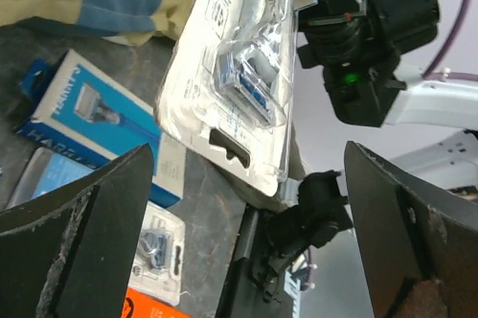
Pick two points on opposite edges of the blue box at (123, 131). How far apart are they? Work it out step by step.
Physical size ≈ 20.7 cm
Edge pixels: (23, 80), (184, 162)
Apparent size = √((184 - 23)² + (162 - 80)²) = 181 px
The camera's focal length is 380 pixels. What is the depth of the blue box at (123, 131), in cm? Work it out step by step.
Distance = focal length × physical size / apparent size = 380 × 20.7 / 181 = 43.5 cm
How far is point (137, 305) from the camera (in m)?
0.337
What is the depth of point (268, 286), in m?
0.523
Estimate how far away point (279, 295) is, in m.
0.539
